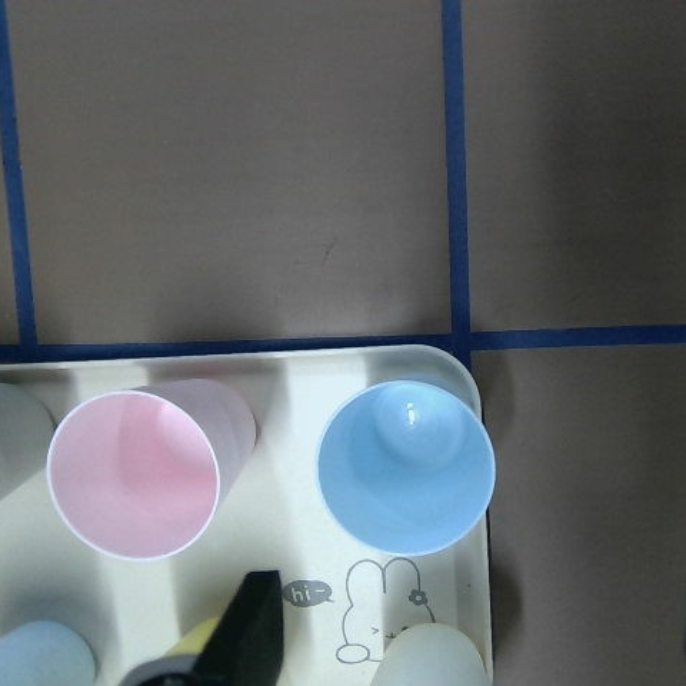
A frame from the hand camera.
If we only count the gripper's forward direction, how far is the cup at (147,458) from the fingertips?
About 181 millimetres.
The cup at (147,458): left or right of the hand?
Left, judging by the image.
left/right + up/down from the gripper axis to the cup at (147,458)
You'd move 165 millimetres left and 22 millimetres down.
